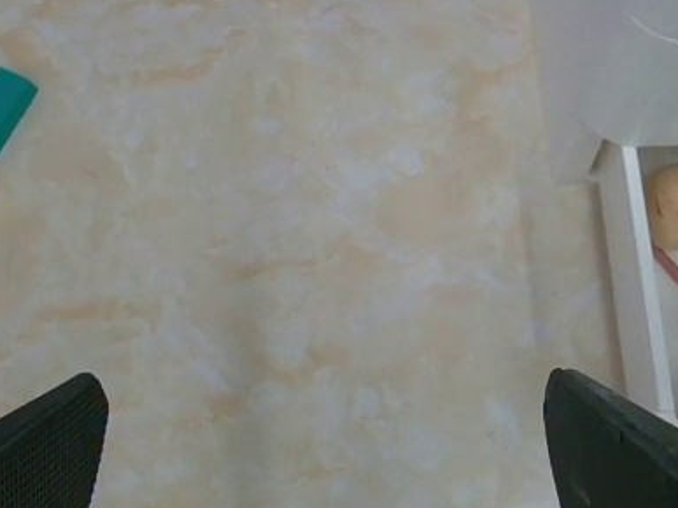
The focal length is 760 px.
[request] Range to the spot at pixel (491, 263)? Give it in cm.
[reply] 39 centimetres from the camera.
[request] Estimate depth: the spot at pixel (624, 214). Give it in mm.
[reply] The depth is 326 millimetres.
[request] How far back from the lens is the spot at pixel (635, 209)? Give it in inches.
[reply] Somewhere near 12 inches.
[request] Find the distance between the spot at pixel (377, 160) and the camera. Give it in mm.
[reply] About 412 millimetres from the camera.
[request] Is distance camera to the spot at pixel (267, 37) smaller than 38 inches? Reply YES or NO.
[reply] YES
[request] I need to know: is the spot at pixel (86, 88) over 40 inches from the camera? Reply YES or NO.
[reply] NO
